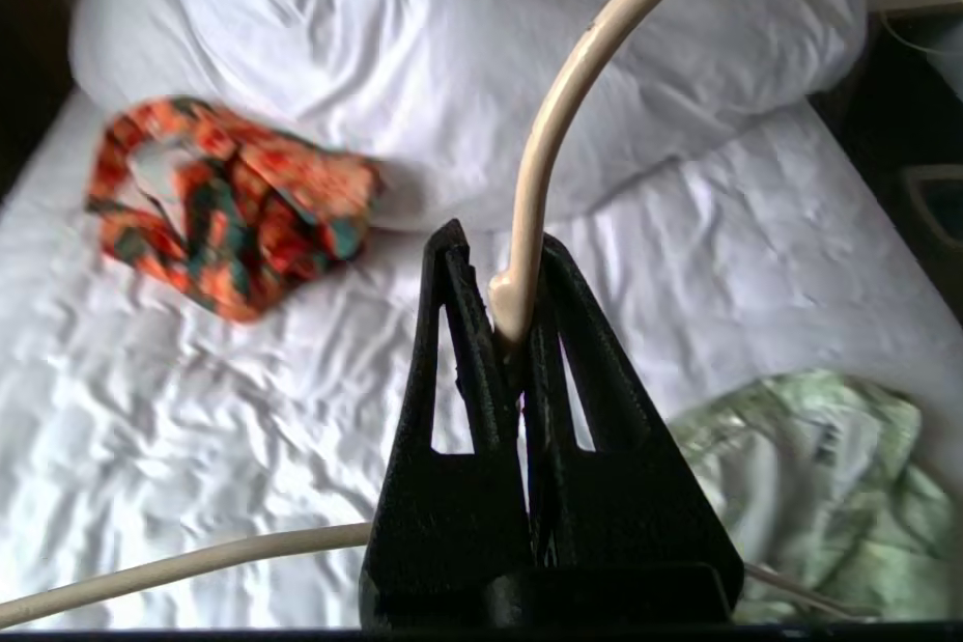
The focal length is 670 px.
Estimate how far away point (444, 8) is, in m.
0.732
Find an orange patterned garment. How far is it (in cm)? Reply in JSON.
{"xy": [250, 225], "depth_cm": 74.2}
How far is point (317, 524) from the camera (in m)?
0.599
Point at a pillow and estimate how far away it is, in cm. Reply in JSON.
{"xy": [401, 59], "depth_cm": 75.3}
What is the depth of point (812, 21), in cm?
83.8
